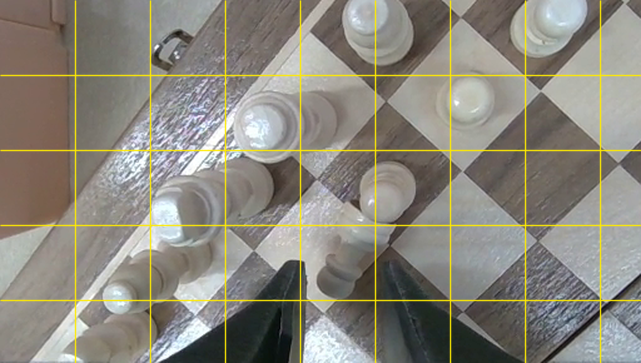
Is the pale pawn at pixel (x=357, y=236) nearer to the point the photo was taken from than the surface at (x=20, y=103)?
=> yes
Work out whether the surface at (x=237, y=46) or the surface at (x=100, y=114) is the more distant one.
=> the surface at (x=100, y=114)
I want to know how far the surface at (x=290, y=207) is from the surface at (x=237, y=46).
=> 50 millimeters
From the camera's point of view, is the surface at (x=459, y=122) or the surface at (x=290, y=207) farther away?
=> the surface at (x=290, y=207)
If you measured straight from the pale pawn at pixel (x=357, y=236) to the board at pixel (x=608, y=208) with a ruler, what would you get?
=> 71 millimeters
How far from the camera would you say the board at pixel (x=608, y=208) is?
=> 149 millimeters
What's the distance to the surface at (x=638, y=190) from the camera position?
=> 147 millimeters
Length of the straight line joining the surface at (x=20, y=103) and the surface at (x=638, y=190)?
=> 189 millimeters
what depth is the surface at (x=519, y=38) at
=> 142 millimeters
